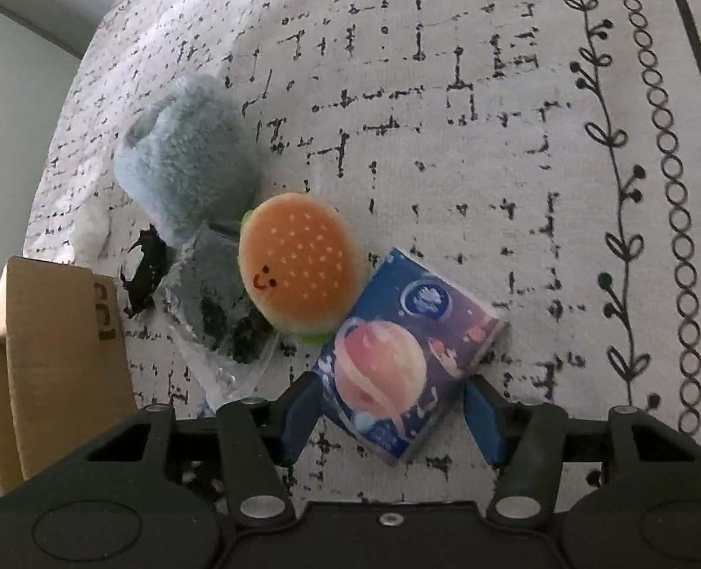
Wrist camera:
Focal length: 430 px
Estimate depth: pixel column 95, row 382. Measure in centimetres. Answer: Looks like 25.4 cm.
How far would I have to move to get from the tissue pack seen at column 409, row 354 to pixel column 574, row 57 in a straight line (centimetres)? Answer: About 14.8 cm.
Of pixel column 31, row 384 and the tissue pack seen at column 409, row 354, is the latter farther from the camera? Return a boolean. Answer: false
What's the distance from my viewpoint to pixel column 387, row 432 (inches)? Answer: Estimated at 6.0 in.
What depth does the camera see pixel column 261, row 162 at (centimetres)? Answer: 23.3 cm.
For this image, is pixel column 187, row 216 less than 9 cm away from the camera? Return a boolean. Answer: false
